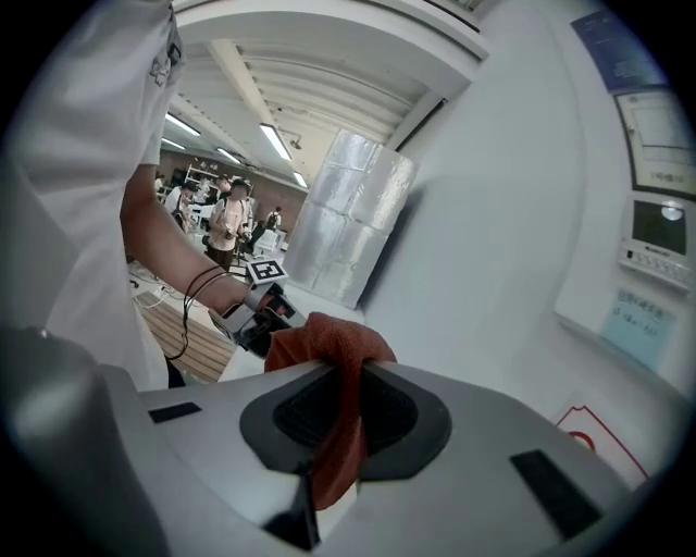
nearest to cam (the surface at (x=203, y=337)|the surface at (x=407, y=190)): the surface at (x=407, y=190)
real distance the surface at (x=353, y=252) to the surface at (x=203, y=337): 157.3 centimeters
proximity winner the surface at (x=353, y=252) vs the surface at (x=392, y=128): the surface at (x=353, y=252)
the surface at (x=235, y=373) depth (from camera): 41.3 centimeters
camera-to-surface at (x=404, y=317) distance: 46.4 centimeters
